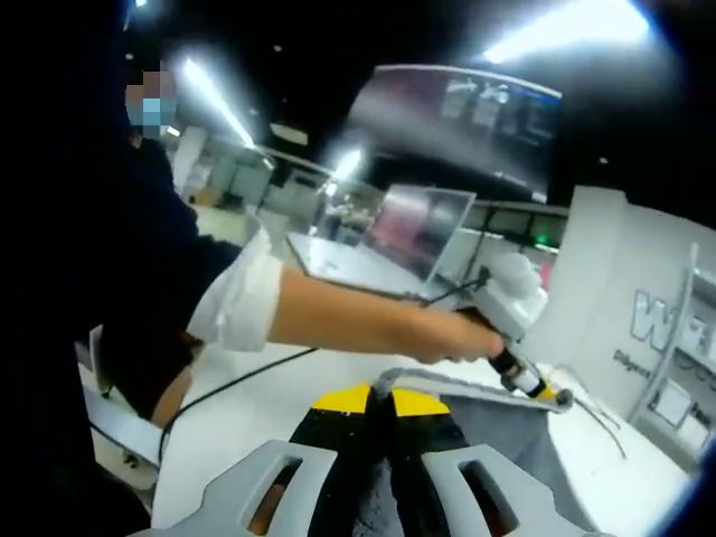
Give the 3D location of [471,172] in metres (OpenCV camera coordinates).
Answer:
(0.229, -0.244, 0.478)

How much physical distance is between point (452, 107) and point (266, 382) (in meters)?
0.705

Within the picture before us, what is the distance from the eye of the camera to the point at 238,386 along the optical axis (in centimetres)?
22.0

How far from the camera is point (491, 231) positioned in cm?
395.9

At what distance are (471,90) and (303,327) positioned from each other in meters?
0.684

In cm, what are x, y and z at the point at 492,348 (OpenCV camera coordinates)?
(12.3, 7.2, 21.4)

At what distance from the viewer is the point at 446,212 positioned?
1.666ft

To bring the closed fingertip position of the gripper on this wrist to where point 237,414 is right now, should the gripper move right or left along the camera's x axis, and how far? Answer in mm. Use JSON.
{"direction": "left", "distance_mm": 147}

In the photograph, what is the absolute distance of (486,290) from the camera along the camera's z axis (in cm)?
22.8

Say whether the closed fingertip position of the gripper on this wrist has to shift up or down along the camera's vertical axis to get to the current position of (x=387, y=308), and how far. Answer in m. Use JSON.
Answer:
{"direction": "up", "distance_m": 0.027}

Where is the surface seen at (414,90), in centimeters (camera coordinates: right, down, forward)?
(12.4, -55.6, 53.1)

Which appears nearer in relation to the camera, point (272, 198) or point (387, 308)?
point (387, 308)

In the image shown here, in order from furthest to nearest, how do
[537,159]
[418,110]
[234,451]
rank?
[418,110] → [537,159] → [234,451]

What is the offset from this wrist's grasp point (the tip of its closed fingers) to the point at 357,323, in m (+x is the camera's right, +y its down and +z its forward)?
(-0.025, -0.014, 0.082)

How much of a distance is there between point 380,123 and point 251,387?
708 mm

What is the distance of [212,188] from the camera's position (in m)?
3.223

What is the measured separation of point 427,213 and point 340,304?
1.399 ft

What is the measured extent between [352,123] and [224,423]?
806 millimetres

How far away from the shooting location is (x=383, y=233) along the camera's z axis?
677 mm

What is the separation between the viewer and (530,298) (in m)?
0.206

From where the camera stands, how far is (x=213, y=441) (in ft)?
0.449

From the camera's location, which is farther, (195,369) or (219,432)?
(195,369)

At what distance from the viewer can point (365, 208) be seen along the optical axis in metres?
4.073

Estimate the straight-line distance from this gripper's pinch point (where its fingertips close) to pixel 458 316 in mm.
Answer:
129

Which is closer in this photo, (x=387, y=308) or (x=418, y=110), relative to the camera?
(x=387, y=308)

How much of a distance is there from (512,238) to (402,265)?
3801 millimetres

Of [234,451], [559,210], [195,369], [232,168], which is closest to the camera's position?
[234,451]
